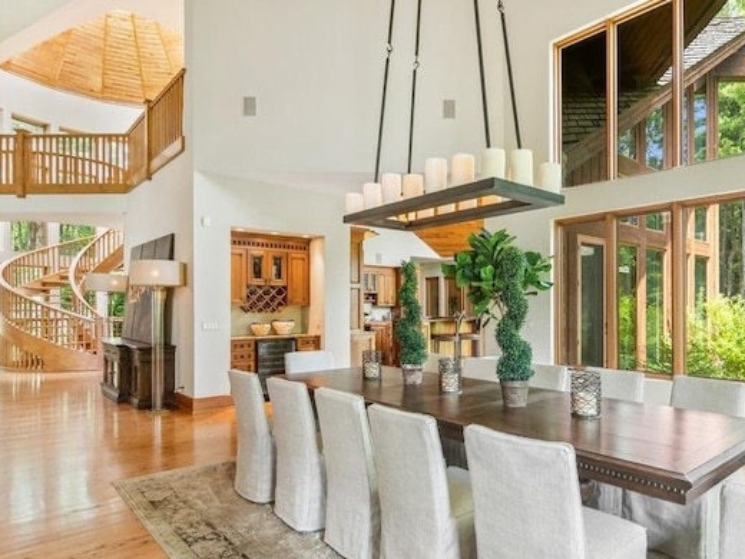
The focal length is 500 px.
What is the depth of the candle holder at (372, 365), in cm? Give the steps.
Endpoints: (371, 349), (371, 380)
Actual span: about 22.4 cm
Span in pixels = 380 - 349 = 31 px
Depth = focal length * actual span / span in pixels = 500 * 22.4 / 31 = 361.3 cm
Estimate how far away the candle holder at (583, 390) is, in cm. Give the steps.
Endpoints: (585, 368), (585, 419)
Actual span: about 24.3 cm
Span in pixels = 419 - 368 = 51 px
Depth = focal length * actual span / span in pixels = 500 * 24.3 / 51 = 238.2 cm
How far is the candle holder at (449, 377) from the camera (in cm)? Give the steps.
Endpoints: (449, 356), (451, 393)
Actual span: about 22.8 cm
Span in pixels = sqrt((451 - 449)^2 + (393 - 356)^2) = 37 px
Depth = focal length * actual span / span in pixels = 500 * 22.8 / 37 = 308.1 cm
